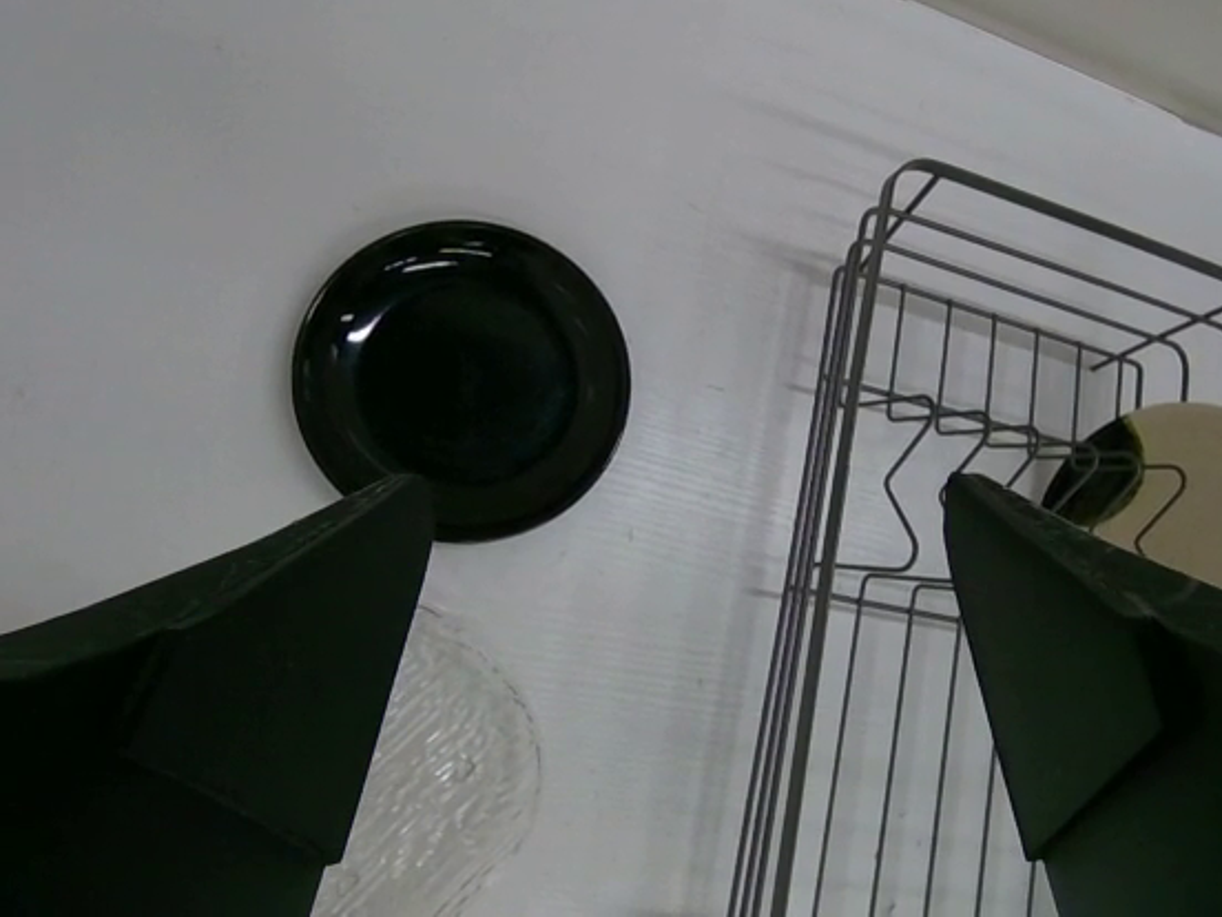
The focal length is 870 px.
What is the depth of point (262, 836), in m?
0.10
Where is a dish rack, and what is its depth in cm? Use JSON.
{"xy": [1001, 320], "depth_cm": 51.9}
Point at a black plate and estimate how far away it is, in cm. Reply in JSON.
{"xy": [459, 353], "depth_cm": 40.6}
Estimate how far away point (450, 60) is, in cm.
43.5
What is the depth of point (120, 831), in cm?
7.4
